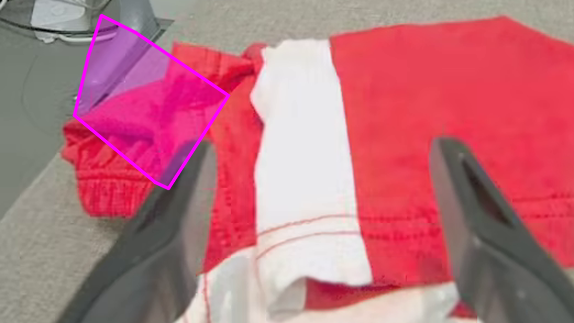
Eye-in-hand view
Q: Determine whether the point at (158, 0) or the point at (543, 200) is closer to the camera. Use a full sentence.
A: Comparing how far the point at (158, 0) and the point at (543, 200) are from the camera, the nearer is the point at (543, 200).
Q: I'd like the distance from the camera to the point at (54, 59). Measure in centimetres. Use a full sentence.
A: Seen from the camera, the point at (54, 59) lies at a depth of 94.4 centimetres.
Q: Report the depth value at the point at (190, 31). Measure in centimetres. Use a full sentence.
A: From the look of it, the point at (190, 31) is 31.2 centimetres from the camera.
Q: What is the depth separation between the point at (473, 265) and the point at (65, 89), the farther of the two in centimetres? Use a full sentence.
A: Along the depth axis, the point at (65, 89) lies beyond the point at (473, 265) by 80.6 centimetres.
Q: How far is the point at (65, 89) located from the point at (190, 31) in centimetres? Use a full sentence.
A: The distance separating the point at (65, 89) and the point at (190, 31) is roughly 64.7 centimetres.
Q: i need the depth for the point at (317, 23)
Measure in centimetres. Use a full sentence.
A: The distance from the camera to the point at (317, 23) is 28.5 centimetres.
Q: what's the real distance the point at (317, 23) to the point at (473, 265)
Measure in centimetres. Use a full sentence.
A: The distance of the point at (317, 23) from the point at (473, 265) is about 22.4 centimetres.
